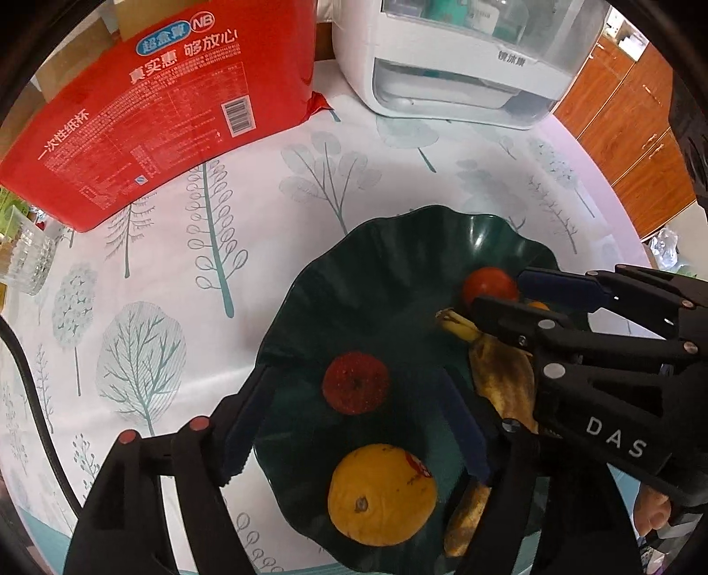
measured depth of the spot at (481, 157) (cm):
22
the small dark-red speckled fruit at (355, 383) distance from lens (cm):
12
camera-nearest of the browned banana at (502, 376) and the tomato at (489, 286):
browned banana
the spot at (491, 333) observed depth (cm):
12
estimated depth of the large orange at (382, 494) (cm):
9
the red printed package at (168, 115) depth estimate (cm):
13
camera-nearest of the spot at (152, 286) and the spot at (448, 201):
spot at (152, 286)
